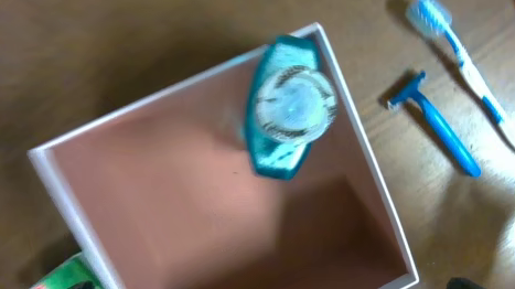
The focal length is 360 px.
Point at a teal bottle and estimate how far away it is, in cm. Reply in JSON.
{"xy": [288, 106], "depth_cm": 14.1}
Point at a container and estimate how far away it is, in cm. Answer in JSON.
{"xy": [199, 227], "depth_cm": 32.4}
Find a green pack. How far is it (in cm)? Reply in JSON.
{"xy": [71, 274], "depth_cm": 29.2}
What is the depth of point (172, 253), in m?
0.324
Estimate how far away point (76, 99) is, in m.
0.297
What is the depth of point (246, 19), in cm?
30.2
